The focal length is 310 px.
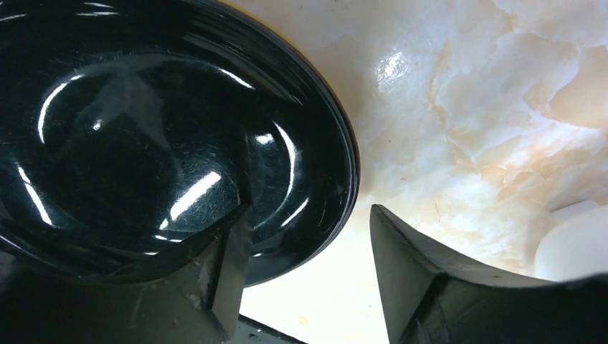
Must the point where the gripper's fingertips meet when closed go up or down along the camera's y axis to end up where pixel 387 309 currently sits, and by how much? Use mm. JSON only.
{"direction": "down", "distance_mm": 31}

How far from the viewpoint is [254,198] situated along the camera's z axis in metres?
0.15

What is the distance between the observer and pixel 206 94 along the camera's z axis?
4.66 inches

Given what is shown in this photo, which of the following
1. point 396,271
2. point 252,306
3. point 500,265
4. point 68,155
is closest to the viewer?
point 396,271

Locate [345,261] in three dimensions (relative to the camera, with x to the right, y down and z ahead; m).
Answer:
(0.023, 0.057, 0.195)

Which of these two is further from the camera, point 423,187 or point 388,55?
point 423,187

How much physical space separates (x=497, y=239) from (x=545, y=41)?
119 millimetres

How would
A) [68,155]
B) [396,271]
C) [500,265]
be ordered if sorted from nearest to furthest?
1. [396,271]
2. [68,155]
3. [500,265]

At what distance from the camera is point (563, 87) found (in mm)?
124

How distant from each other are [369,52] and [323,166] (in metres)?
0.05

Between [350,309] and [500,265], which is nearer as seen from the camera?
[500,265]

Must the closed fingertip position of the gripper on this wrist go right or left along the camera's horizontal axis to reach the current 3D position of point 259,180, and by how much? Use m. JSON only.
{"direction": "left", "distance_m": 0.023}

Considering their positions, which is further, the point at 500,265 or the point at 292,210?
the point at 500,265

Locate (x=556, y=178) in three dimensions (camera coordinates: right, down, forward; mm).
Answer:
(126, 4, 157)

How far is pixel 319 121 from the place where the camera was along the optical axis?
12.6cm

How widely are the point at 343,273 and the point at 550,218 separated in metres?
0.13

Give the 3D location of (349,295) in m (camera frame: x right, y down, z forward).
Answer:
(0.029, 0.090, 0.224)

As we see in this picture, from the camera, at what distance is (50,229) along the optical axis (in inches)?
5.93

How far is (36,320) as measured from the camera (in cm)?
3.6

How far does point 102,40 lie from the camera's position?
4.11 inches

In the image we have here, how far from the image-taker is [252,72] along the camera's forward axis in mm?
113

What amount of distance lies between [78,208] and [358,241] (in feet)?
0.48

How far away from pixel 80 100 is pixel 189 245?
76 mm

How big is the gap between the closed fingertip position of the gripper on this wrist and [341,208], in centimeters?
1.7

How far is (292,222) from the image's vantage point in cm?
15.9

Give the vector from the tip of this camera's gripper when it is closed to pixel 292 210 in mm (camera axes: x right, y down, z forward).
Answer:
(-8, 0, 5)

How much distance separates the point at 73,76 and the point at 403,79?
0.403 ft
